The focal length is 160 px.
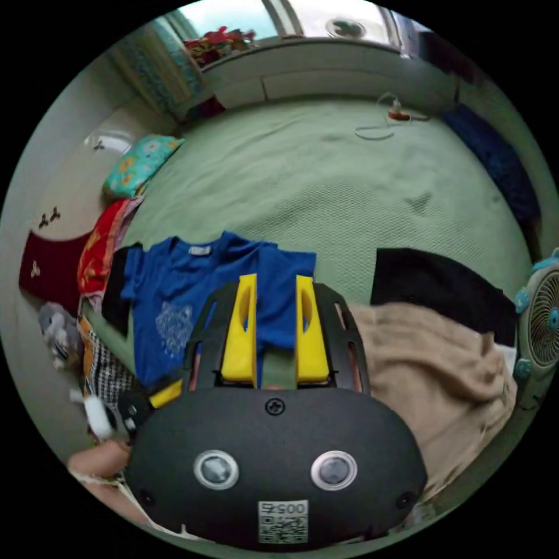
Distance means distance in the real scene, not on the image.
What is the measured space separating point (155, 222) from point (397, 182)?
870 mm

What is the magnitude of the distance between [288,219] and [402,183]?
346mm

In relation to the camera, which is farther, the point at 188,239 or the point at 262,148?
the point at 262,148

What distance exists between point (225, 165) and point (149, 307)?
0.580 m

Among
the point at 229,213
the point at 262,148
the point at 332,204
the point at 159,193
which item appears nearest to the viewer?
the point at 332,204

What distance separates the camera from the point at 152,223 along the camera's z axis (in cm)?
54.0

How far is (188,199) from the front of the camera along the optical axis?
1.651 feet

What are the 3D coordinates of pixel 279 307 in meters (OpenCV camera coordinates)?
(-0.004, 0.045, 0.313)

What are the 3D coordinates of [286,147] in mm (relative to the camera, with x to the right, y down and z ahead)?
(20, -499, 476)

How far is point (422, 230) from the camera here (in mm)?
277

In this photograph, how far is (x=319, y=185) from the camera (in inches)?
14.88

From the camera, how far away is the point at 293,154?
454mm

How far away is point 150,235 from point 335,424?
2.501 feet

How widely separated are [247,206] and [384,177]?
395mm

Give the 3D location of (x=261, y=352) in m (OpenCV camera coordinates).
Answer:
(-0.038, 0.129, 0.289)

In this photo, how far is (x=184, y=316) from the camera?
1.213 feet

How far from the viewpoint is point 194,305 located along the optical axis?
36.9 cm

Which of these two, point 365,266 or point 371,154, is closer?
point 365,266

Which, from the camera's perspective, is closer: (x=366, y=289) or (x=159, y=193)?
(x=366, y=289)

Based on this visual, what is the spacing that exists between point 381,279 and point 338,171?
0.365 meters

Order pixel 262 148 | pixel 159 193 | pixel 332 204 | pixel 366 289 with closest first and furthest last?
pixel 366 289
pixel 332 204
pixel 262 148
pixel 159 193

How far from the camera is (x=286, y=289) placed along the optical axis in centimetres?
31.8

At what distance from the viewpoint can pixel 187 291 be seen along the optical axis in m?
0.386
